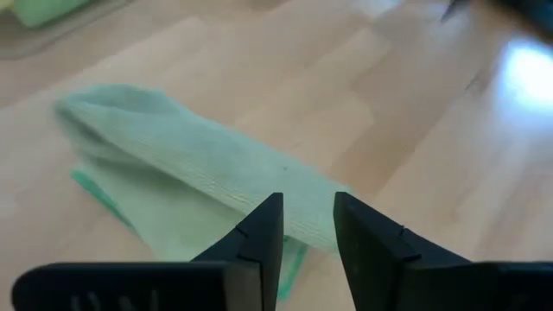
how far is the hand from the sage cloth at pixel [186, 164] at the finger tips Around 4.4 inches.
